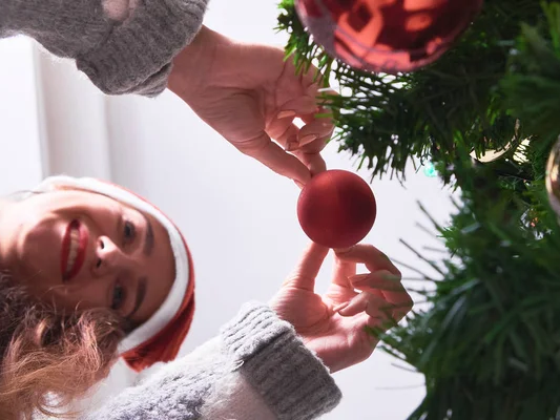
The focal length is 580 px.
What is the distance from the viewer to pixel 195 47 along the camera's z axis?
23.3 inches

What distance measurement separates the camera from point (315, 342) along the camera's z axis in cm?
60

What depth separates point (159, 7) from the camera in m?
0.50

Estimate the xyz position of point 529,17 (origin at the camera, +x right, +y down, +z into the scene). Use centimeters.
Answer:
(12, -9, 28)

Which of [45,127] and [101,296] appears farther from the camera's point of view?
[45,127]

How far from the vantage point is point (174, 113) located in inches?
45.9

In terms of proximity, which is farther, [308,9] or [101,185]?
[101,185]

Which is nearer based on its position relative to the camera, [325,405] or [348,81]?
[348,81]

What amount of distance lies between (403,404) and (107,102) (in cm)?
82

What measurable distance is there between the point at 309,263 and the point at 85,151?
72 cm

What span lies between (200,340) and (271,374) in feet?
2.08

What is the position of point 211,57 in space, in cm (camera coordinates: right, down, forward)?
(-7, -15, 59)

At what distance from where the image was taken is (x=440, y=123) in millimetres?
309

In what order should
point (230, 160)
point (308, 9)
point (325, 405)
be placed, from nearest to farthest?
point (308, 9)
point (325, 405)
point (230, 160)

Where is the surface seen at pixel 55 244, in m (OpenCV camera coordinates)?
(-0.24, 0.04, 0.62)

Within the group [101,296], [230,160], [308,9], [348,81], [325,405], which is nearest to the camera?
[308,9]

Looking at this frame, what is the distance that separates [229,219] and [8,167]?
41 cm

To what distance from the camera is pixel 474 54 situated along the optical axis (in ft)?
0.97

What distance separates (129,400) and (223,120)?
0.30m

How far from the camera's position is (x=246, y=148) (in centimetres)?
62

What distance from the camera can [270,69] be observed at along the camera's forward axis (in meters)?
0.59

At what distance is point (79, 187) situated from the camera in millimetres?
735

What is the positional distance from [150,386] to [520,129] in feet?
1.42
